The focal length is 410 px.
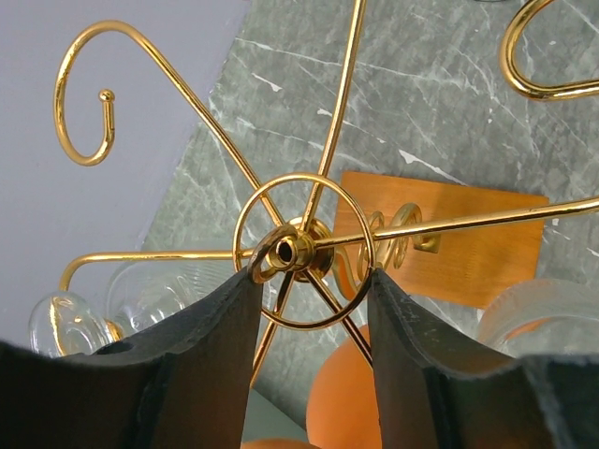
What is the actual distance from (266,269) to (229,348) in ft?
0.129

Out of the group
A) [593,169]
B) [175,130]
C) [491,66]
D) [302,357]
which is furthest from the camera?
[175,130]

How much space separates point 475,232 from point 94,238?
0.472 metres

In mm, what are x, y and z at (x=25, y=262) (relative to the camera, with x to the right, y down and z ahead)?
(-317, 44, 492)

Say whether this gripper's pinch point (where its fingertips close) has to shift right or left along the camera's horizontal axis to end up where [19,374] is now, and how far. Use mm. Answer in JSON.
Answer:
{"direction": "left", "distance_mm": 33}

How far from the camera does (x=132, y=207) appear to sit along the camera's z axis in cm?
56.9

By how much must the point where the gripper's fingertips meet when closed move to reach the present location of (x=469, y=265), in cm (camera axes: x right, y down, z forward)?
(16.7, 2.3, 24.8)

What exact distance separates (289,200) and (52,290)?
329 mm

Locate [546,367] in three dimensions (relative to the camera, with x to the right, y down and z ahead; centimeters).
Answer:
(2.1, 1.2, 3.3)

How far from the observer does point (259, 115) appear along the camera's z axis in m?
0.526

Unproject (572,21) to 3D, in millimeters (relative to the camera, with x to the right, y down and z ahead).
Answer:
(268, -200, 374)

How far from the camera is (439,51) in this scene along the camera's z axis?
0.429 meters

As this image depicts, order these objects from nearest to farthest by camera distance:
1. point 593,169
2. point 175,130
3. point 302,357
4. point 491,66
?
point 593,169
point 491,66
point 302,357
point 175,130

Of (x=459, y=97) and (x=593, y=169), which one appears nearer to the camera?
(x=593, y=169)

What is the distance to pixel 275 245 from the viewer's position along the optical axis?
13.9cm

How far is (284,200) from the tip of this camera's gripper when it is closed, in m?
0.365

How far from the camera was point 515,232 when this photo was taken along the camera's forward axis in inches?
14.91

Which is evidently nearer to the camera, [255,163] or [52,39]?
[52,39]

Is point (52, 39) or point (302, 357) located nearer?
point (52, 39)

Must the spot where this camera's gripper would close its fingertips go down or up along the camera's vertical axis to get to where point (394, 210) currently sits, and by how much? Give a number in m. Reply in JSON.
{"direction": "up", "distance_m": 0.033}

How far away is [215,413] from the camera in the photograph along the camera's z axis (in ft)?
0.302

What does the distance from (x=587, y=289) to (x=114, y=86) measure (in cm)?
53.7

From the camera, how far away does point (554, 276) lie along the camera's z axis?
37.9cm

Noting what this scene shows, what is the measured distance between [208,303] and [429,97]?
15.81 inches

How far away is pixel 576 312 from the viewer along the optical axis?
37.3 cm

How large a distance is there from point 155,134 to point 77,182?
4.38 inches

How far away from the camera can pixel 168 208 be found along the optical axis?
23.26 inches
